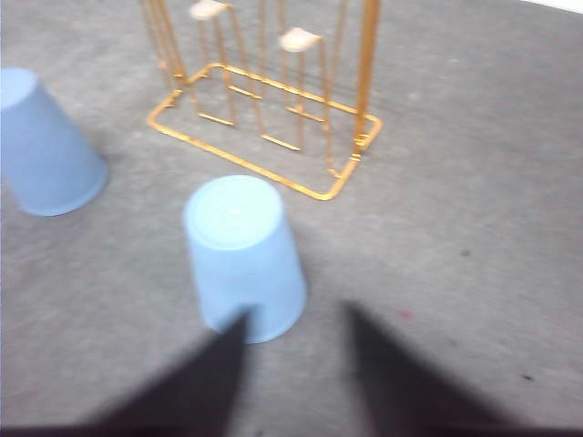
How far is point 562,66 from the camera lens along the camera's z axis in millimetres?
498

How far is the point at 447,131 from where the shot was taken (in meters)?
0.434

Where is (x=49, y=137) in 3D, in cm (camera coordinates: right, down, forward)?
(-20.2, -6.4, 33.5)

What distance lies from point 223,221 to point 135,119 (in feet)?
0.921

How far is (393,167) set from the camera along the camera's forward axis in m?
0.406

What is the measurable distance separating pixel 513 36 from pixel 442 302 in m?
0.408

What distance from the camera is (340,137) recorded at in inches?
17.04

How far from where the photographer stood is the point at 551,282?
329 mm

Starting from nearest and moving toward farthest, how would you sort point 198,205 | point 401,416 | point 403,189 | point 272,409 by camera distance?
point 401,416 → point 198,205 → point 272,409 → point 403,189

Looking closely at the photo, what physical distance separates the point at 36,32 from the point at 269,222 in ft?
1.791

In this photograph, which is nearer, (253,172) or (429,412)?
(429,412)

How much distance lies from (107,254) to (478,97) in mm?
416

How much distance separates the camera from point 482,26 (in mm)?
553

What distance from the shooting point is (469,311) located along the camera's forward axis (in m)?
0.315

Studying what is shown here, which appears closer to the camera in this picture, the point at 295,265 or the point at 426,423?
the point at 426,423

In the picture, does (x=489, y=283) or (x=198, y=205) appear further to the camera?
(x=489, y=283)

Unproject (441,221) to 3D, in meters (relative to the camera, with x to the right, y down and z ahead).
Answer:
(0.126, 0.004, 0.366)

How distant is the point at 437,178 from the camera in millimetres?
396

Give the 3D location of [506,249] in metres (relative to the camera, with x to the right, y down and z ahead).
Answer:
(0.174, 0.027, 0.347)

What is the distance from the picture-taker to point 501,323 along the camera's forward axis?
0.309 meters

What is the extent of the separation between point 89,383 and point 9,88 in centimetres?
22.7

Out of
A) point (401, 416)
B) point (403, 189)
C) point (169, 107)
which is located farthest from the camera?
point (169, 107)

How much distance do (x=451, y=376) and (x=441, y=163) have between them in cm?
20.6
